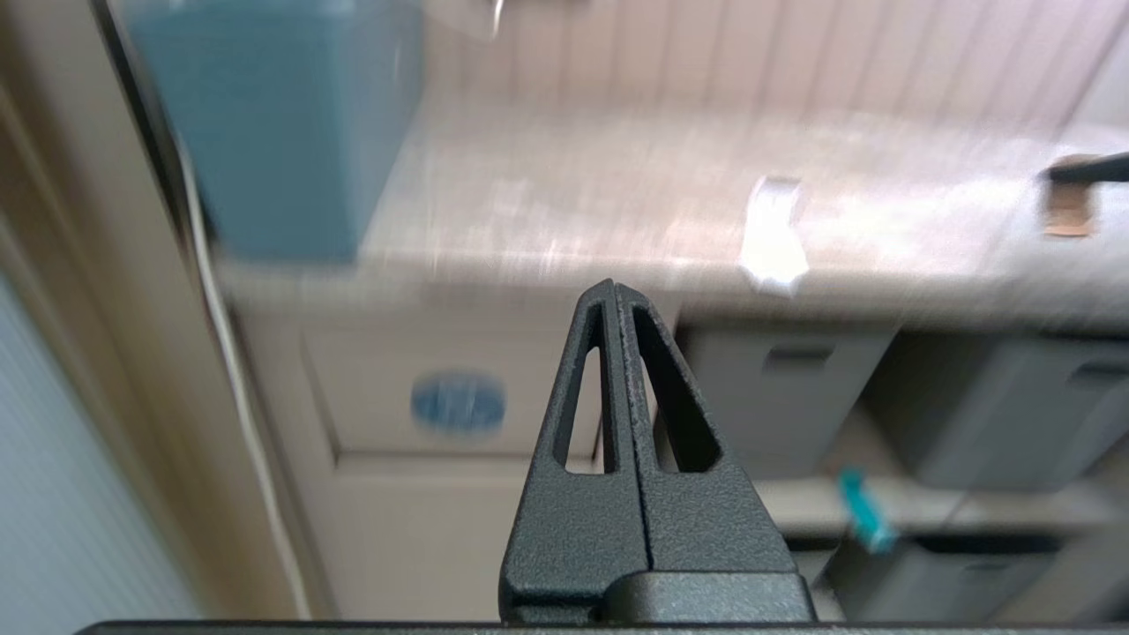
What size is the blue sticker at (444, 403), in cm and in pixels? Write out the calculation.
Real span ≈ 10.0 cm
Opposite edges: (411, 403), (504, 403)
Span in the image = 504 − 411 = 93 px
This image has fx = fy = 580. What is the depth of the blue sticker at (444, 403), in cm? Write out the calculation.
Depth = focal length × real span / span in the image = 580 × 10.0 / 93 = 62.4 cm
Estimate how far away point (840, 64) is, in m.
0.882
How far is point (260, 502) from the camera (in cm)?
63.5
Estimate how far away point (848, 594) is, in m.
1.076
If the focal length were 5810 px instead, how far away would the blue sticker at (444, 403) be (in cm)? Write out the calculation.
Depth = focal length × real span / span in the image = 5810 × 10.0 / 93 = 624.7 cm
